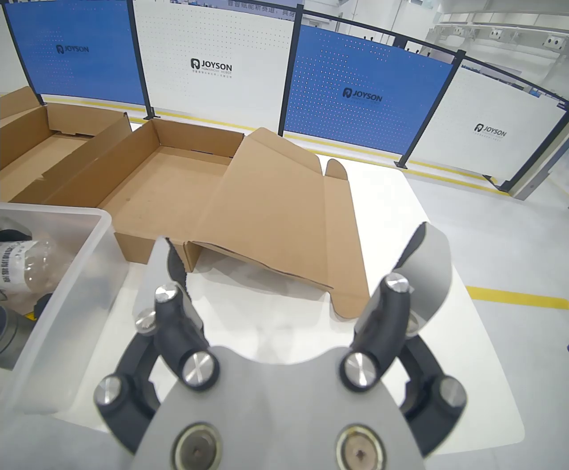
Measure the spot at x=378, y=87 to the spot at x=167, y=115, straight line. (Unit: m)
2.27

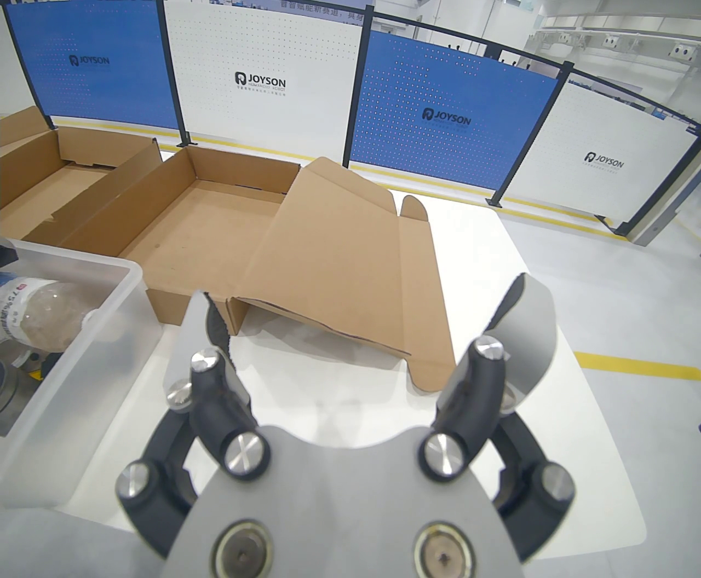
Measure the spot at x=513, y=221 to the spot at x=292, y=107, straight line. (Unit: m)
2.07

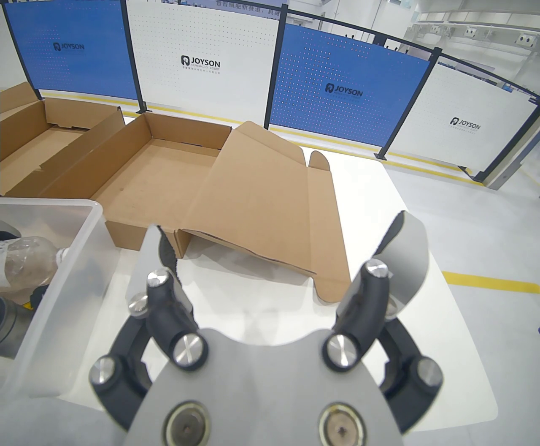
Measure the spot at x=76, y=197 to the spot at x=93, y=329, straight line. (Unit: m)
0.22

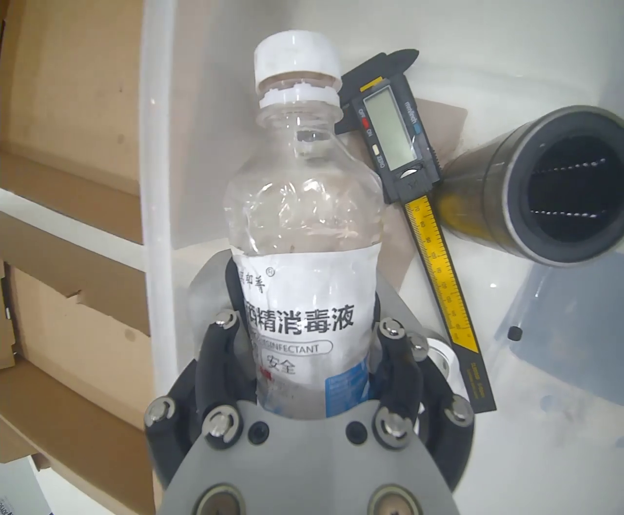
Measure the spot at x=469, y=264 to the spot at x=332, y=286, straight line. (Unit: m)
0.11

